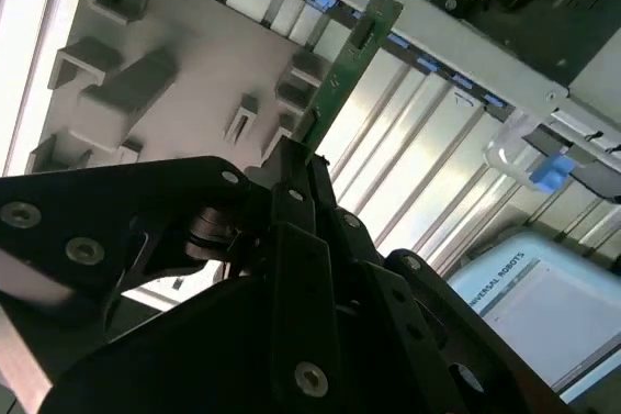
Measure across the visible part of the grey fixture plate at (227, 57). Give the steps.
Real span ≈ 17.8 cm
Edges: (66, 47), (278, 123)
Apparent span = √((278 - 66)² + (123 - 47)²) = 225 px
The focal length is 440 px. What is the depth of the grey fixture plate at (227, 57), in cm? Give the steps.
Distance from the camera = focal length · real span / apparent span = 440 · 17.8 / 225 = 34.8 cm
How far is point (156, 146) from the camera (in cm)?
39.2
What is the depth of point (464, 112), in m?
0.38
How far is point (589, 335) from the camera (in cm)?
47.0
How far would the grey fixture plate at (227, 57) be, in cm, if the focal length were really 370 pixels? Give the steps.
Distance from the camera = focal length · real span / apparent span = 370 · 17.8 / 225 = 29.3 cm
